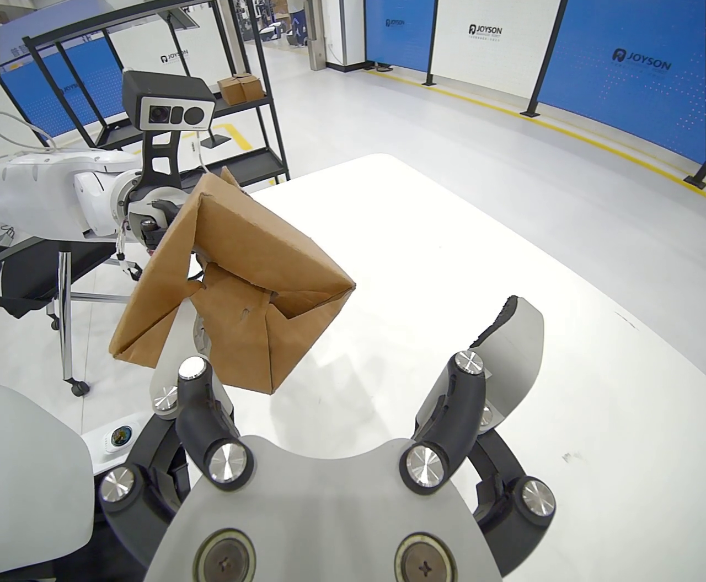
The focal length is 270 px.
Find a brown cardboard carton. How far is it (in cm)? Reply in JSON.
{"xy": [258, 300], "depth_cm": 14.8}
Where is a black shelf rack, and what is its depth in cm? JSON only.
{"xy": [261, 164], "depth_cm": 137.7}
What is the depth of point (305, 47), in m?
4.302
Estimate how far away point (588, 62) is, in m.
1.763
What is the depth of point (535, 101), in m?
2.236
